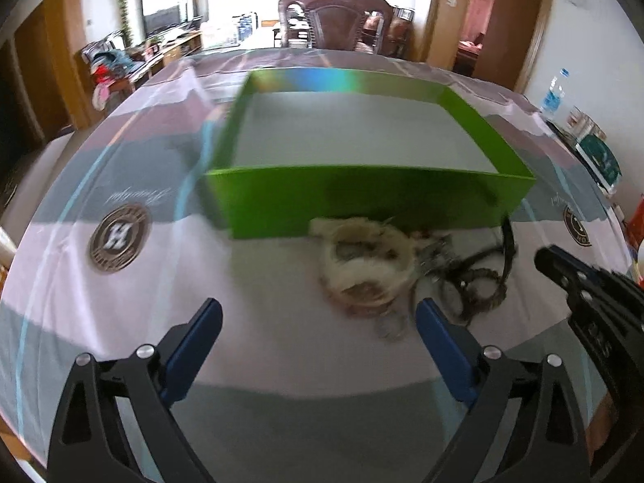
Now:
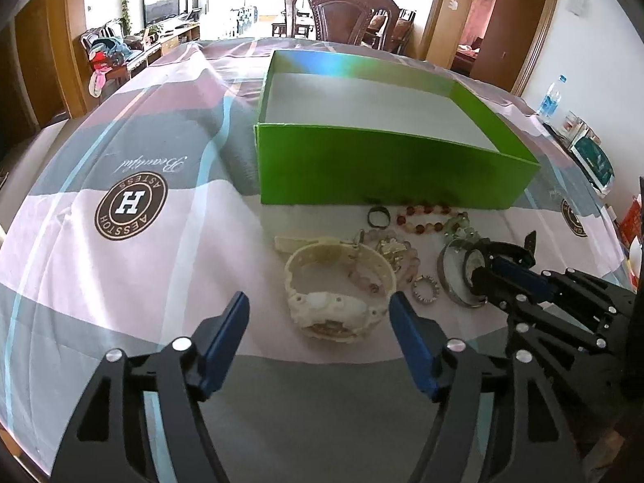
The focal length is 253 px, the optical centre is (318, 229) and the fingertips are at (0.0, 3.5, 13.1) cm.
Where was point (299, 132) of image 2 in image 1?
[259, 174]
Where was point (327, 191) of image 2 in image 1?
[297, 223]
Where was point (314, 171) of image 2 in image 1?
[281, 207]
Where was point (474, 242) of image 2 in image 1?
[454, 268]
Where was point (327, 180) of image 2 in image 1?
[296, 213]
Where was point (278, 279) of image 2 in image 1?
[245, 315]
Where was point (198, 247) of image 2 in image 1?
[174, 282]
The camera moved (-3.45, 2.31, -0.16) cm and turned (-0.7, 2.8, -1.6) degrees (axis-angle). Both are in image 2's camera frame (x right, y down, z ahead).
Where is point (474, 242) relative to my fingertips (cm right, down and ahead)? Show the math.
Match in image 1: (454, 268)
Lens distortion: too large to triangulate
Depth ≈ 18.9 cm
Right of the camera ≈ 13.5 cm
Down from the camera ≈ 1.1 cm
From the fingertips = (right, down, depth) − fingertips = (13.5, 1.1, 18.9) − (0.0, 3.5, 13.1) = (13.5, -2.4, 5.8) cm
Between the fingers? no
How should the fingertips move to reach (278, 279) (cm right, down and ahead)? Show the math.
Match in image 1: (245, 315)
Lens distortion: too large to triangulate
Depth ≈ 16.1 cm
Right of the camera = (x − centre x) × depth ÷ focal length = (278 − 318) × 16.1 ÷ 253 = -2.5 cm
Down from the camera = (y − centre y) × depth ÷ focal length = (279 − 229) × 16.1 ÷ 253 = 3.2 cm
From the fingertips = (right, down, depth) − fingertips = (-2.5, 3.2, 16.1) − (0.0, 3.5, 13.1) = (-2.5, -0.3, 3.0) cm
Between the fingers? no
